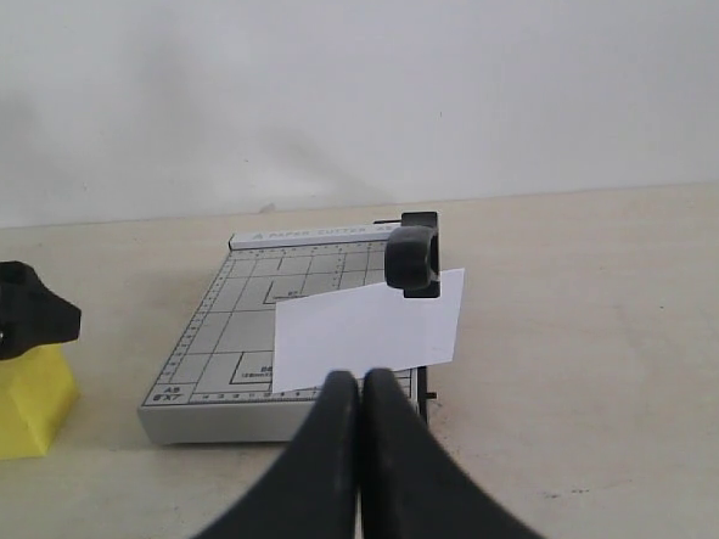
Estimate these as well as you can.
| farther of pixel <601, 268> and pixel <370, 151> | pixel <370, 151> |
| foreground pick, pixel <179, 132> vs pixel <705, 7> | pixel <705, 7> |
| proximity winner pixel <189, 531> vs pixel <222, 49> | pixel <189, 531> |
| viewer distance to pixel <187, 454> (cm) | 40.1 |
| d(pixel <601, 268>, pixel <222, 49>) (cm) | 43.4 |
